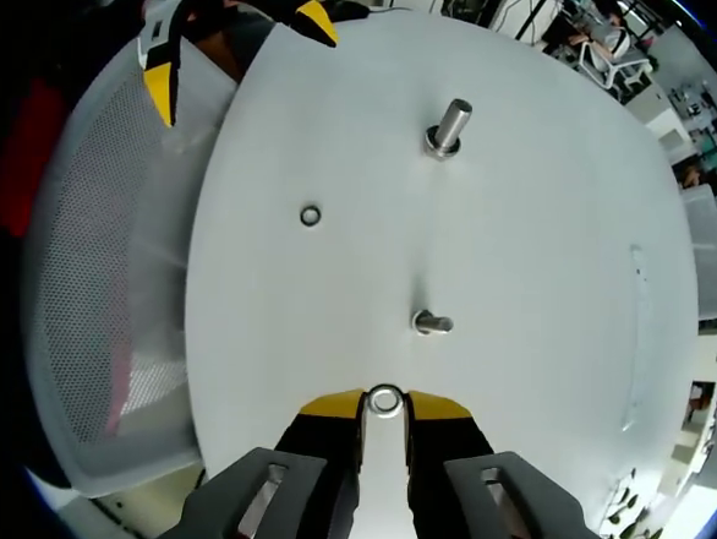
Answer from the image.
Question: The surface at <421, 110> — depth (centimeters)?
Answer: 23.7 cm

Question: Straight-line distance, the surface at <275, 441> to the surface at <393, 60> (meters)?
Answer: 0.436 m

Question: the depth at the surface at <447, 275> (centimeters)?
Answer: 20.6 cm

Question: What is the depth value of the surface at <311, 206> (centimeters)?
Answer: 21.3 cm

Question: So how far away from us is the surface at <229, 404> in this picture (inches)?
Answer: 7.2 in

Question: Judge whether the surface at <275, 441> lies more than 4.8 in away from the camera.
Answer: yes

